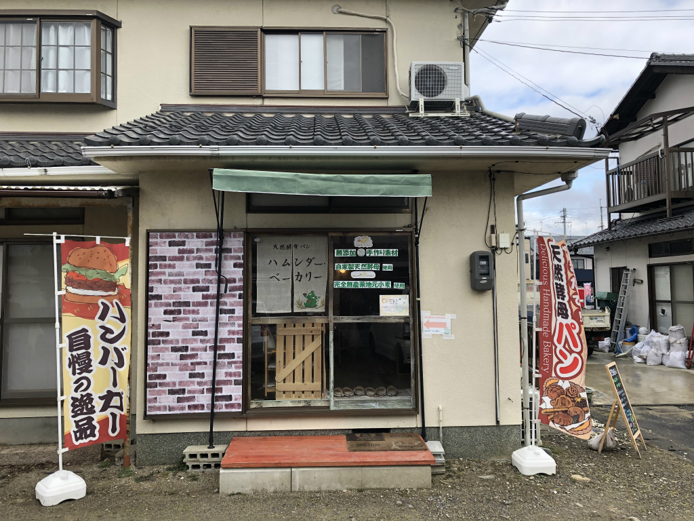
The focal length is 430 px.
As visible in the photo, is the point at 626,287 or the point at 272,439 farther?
the point at 626,287

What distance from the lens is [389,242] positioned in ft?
18.3

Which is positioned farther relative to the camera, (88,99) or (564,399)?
(88,99)

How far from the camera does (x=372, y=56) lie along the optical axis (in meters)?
7.18

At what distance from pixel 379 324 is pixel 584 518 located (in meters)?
2.85

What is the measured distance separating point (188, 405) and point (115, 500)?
3.75 feet

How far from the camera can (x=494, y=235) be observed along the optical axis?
545 cm

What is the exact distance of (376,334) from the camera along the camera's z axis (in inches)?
220

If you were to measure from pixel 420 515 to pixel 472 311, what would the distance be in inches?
93.9

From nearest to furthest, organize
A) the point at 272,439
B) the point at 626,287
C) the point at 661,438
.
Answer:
the point at 272,439 < the point at 661,438 < the point at 626,287

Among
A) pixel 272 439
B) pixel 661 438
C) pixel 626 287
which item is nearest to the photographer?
pixel 272 439

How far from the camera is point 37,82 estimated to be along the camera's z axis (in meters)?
6.73

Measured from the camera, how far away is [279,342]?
219 inches

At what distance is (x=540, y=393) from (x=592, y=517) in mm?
1409

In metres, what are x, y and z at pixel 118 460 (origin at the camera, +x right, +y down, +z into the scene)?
(-2.78, 2.43, 5.28)

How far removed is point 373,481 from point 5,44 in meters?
8.33

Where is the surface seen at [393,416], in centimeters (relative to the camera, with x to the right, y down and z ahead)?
(57, 191, 534)

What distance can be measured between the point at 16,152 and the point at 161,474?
4.65 meters

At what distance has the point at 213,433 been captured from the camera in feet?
17.1

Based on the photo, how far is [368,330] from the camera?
18.3 feet

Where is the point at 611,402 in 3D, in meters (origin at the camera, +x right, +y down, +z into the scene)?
(4.86, 2.61, 7.98)

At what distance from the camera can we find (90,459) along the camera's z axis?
552 cm

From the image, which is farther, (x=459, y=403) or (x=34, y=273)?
(x=34, y=273)
